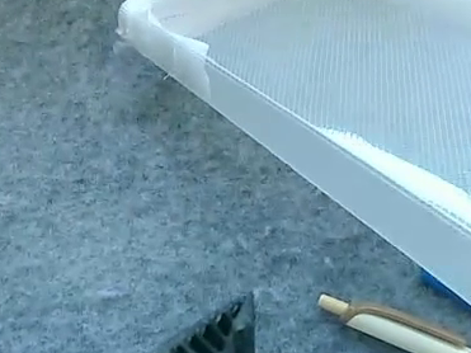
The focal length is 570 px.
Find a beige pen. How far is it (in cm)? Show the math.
Position in the image: (401, 329)
Endpoints: (405, 349), (418, 319)
Size in the image = √((418 - 405)² + (349 - 319)²) = 33 px
Physical size ≈ 1.3 cm
Distance from the camera = focal length × physical size / size in the image = 570 × 1.3 / 33 = 22.5 cm
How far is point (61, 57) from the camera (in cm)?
30.3
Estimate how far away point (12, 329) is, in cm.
24.5
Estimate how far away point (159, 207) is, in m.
0.27
